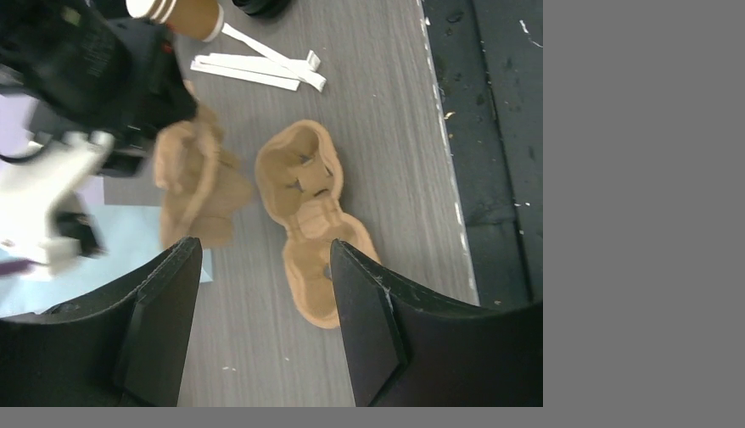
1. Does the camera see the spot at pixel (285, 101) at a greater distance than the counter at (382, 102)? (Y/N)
Y
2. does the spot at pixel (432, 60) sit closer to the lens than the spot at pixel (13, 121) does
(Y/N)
Y
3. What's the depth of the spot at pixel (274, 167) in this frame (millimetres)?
397 mm
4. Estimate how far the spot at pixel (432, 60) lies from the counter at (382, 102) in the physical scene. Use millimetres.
58 mm
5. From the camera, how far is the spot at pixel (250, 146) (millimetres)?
464 mm
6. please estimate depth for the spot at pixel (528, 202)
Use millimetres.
265 mm
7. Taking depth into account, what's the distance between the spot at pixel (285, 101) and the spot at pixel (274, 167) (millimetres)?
94 mm
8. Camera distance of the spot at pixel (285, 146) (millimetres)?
376 mm
